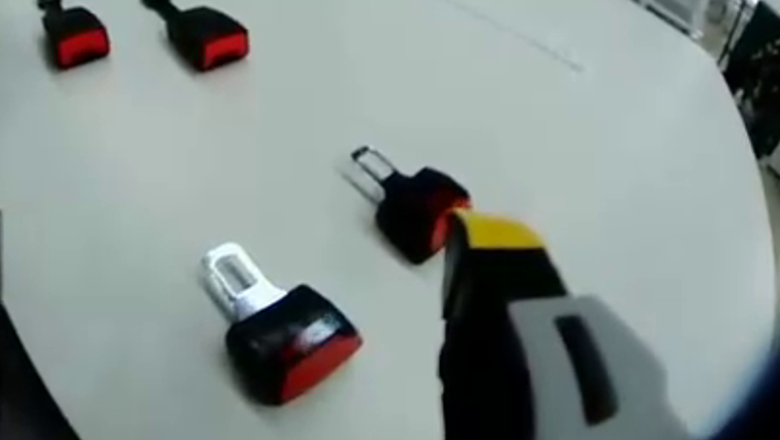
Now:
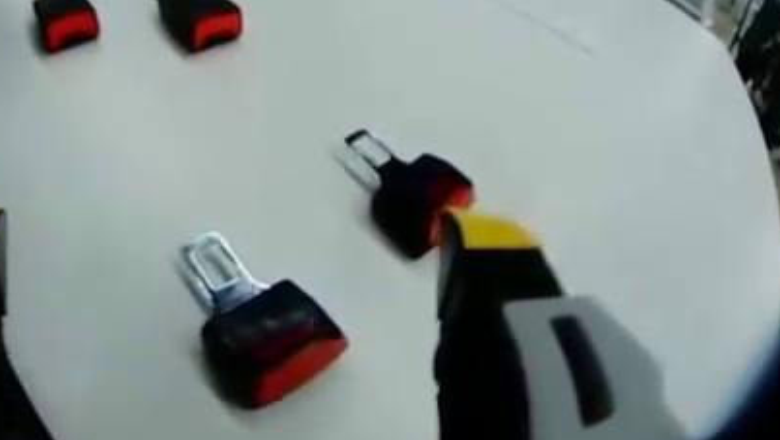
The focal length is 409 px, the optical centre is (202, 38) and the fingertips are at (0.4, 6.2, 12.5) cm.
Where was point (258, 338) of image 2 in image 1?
[280, 340]
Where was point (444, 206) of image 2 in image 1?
[448, 210]
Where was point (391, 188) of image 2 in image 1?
[395, 200]
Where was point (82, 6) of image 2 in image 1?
[92, 24]
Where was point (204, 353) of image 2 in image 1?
[227, 355]
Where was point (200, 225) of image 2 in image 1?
[216, 237]
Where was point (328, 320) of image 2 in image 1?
[344, 320]
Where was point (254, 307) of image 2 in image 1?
[274, 311]
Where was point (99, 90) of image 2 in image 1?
[111, 107]
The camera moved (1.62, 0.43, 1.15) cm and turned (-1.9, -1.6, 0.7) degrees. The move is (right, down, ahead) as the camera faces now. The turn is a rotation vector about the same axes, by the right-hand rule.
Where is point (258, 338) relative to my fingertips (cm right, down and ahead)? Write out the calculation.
Match in image 1: (280, 340)
Lens distortion: too large to triangulate
Estimated depth ≈ 12.7 cm
Right of the camera ≈ 2.2 cm
Down from the camera ≈ 11.7 cm
Offset = (right, down, depth) - fingertips = (2.2, 11.7, 12.7) - (0.4, 6.2, 12.5) = (1.8, 5.5, 0.2) cm
Between the fingers? no
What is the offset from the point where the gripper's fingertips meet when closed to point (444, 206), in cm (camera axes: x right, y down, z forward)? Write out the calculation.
Match in image 1: (448, 210)
Lens distortion: too large to triangulate
Estimated depth ≈ 17.0 cm
Right of the camera ≈ 12.4 cm
Down from the camera ≈ 8.6 cm
Offset = (right, down, depth) - fingertips = (12.4, 8.6, 17.0) - (0.4, 6.2, 12.5) = (12.0, 2.4, 4.5) cm
Between the fingers? no
